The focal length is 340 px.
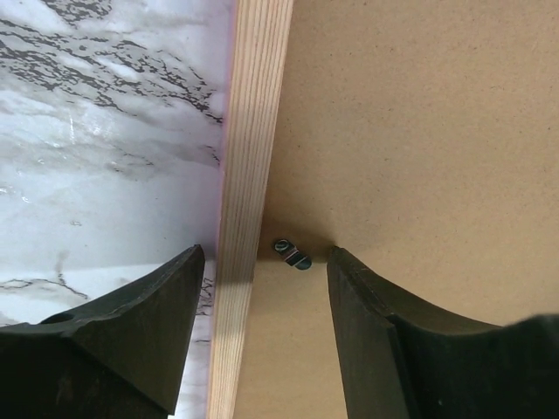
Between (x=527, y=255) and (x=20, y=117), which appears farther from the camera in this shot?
(x=527, y=255)

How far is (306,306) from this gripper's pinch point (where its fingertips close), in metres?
0.04

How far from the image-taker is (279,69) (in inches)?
4.20

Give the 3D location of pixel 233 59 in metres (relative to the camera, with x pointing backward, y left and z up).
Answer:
(-0.104, 0.015, 0.047)

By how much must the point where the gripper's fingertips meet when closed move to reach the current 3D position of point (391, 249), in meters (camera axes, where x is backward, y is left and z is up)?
(-0.012, -0.058, 0.002)

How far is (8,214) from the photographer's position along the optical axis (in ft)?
0.41

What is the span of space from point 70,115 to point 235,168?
0.184 ft

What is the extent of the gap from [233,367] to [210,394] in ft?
0.11

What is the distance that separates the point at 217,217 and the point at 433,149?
0.301 ft

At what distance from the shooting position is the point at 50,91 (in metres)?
0.11

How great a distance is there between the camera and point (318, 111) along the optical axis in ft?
0.39

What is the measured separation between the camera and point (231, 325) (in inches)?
6.55

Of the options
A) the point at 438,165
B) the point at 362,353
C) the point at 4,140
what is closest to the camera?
the point at 362,353

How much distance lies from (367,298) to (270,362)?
0.421 ft

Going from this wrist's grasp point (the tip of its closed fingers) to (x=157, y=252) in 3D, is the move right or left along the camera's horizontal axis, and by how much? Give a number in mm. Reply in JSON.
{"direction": "left", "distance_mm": 47}

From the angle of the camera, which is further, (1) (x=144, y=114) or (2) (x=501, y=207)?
(2) (x=501, y=207)

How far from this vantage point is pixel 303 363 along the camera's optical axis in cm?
20.1

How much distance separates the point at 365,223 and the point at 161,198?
0.09 m

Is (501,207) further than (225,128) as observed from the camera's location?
Yes

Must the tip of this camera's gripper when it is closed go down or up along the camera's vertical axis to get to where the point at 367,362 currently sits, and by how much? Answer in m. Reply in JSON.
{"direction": "down", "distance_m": 0.019}

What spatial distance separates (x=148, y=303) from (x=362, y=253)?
103 mm

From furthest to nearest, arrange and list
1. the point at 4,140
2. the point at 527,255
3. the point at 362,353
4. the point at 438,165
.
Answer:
the point at 527,255
the point at 438,165
the point at 4,140
the point at 362,353

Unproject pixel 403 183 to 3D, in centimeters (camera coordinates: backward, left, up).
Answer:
(-14.2, -5.1, 1.3)

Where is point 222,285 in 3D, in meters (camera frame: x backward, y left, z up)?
(-0.151, 0.026, -0.032)

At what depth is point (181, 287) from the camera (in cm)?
11.3

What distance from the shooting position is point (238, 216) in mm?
134

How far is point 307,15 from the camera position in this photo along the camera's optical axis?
0.10m
